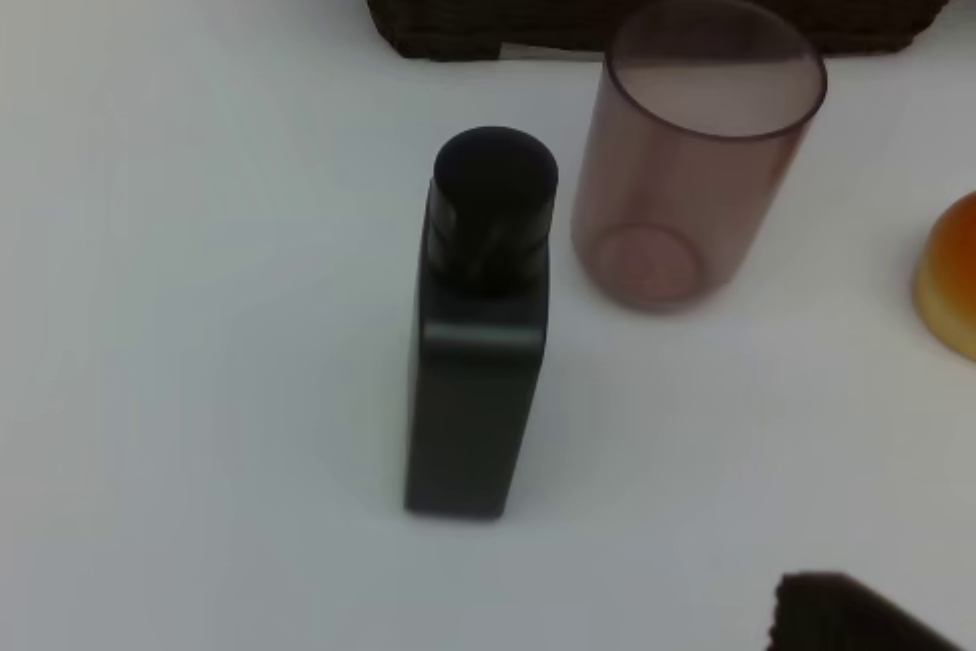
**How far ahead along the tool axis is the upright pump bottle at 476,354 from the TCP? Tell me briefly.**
The upright pump bottle at 476,354: 18.4 centimetres.

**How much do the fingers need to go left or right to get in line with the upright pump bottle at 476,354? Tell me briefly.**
Best guess: 3.3 centimetres right.

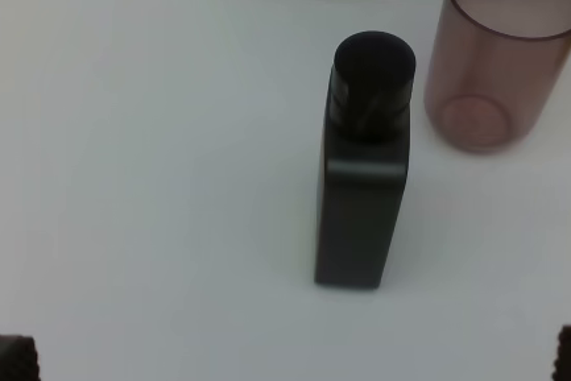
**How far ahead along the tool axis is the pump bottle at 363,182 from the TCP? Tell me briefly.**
The pump bottle at 363,182: 18.4 centimetres.

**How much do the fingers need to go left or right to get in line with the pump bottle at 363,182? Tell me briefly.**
Best guess: 3.3 centimetres right.

